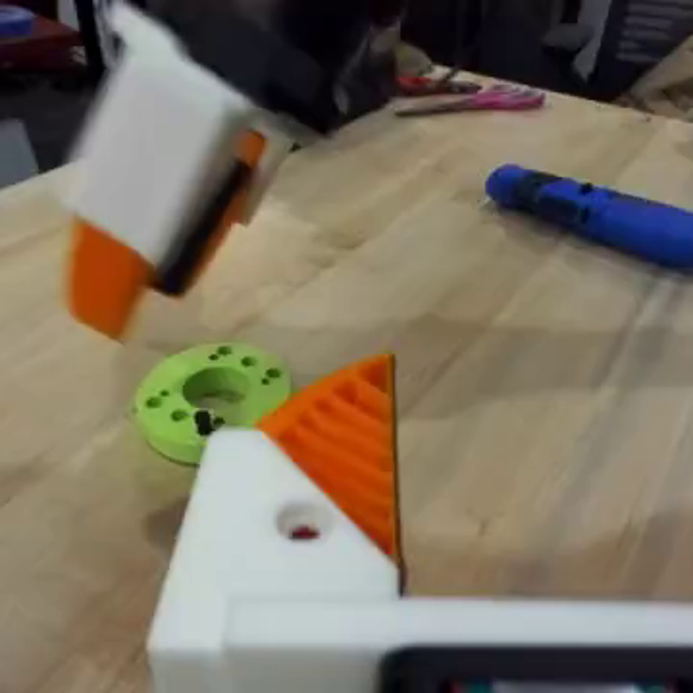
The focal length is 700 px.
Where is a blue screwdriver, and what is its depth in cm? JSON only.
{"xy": [638, 224], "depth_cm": 57.1}
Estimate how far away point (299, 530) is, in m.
0.15
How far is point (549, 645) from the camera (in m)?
0.11
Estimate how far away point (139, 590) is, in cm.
32.2
